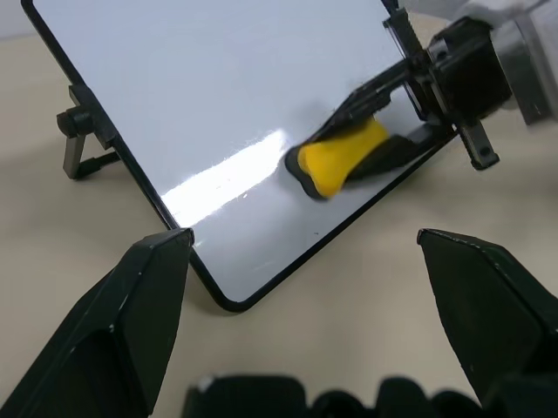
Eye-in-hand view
- Say whether the spot at (x=468, y=88) sits closer to the lens than the spot at (x=539, y=313) does. Return a boolean.
- false
- Camera distance of the spot at (x=88, y=79)? A rough figure will do.
- 7 in
- From the camera's point of view, which is nearer: the spot at (x=420, y=130) or the spot at (x=513, y=372)?
- the spot at (x=513, y=372)
- From where the camera stands, is the spot at (x=200, y=204) or the spot at (x=430, y=171) closer?
- the spot at (x=200, y=204)
